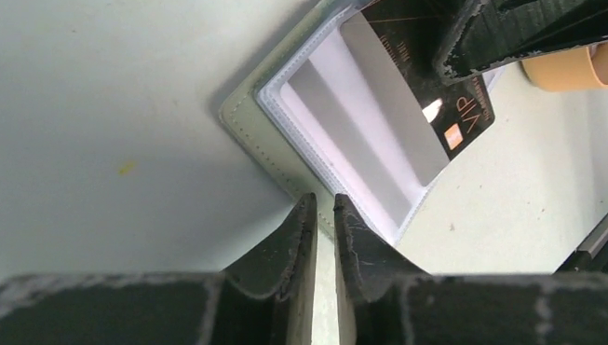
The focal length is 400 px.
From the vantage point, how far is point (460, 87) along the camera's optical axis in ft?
0.591

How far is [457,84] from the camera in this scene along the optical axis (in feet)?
0.587

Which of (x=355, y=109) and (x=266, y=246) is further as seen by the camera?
(x=355, y=109)

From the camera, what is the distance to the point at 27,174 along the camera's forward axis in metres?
0.106

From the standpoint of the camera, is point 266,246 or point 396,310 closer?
point 396,310

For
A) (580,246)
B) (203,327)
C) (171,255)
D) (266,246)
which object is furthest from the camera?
(580,246)

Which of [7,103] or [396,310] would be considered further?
[7,103]

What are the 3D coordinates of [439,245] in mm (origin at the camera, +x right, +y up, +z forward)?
(73, -39, 213)

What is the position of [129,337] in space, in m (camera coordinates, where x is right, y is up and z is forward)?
(-0.013, -0.013, 0.032)

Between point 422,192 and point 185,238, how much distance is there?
0.361ft

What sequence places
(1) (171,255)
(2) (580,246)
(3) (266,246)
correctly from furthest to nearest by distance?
1. (2) (580,246)
2. (1) (171,255)
3. (3) (266,246)

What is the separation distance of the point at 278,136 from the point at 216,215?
3.5 cm

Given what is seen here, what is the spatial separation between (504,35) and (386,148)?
0.206ft

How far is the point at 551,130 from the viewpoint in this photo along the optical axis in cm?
29.4

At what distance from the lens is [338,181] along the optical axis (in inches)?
6.22

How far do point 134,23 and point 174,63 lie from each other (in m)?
0.016

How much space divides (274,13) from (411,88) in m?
0.065

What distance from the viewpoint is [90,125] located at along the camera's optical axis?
114mm

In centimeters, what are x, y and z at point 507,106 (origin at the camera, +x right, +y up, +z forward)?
(13.3, 4.3, 25.1)

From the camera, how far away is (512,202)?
260 millimetres

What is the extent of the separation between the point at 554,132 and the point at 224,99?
273 millimetres

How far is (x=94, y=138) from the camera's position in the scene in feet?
0.376

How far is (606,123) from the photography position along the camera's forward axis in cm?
36.9
